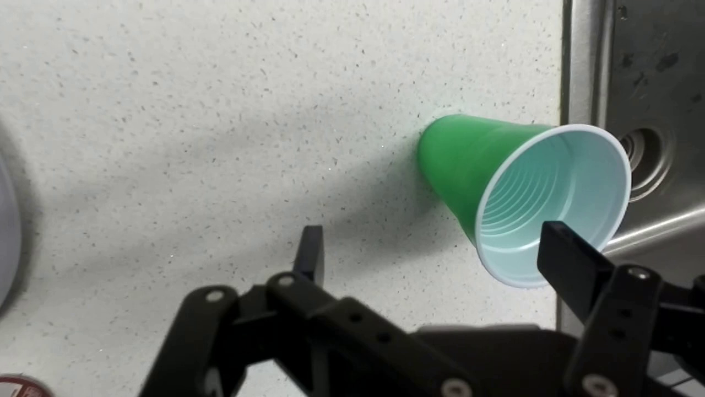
| the green cup @ column 462, row 160 depth | 22.9cm |
| the spot at pixel column 473, row 61 depth value | 29.1cm |
| range to the spot at pixel column 396, row 349 | 7.9cm |
| the spot at pixel column 138, row 22 depth (from camera) | 23.2cm |
| est. distance the spot at pixel column 240, row 47 to the green cup @ column 462, row 160 | 15.2cm |
| the spot at pixel column 438, row 23 compared to the spot at pixel column 366, row 354, nearer | the spot at pixel column 366, row 354 |
| distance camera to the spot at pixel column 369, row 93 | 28.1cm |
